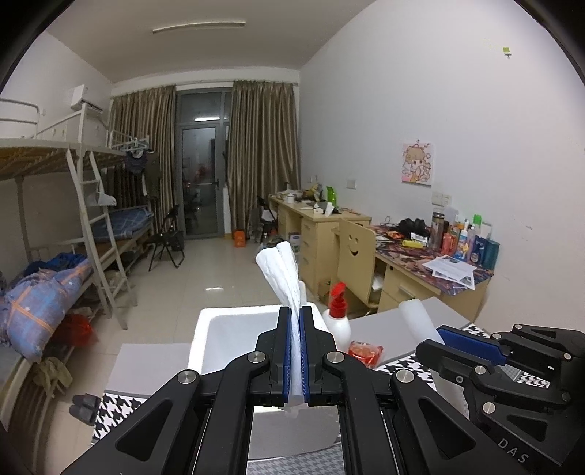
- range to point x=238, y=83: 2.83 metres
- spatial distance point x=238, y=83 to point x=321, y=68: 1.39 metres
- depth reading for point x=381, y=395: 0.06 metres
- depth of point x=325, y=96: 2.43 metres
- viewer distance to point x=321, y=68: 2.35 metres
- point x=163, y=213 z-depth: 3.18 metres
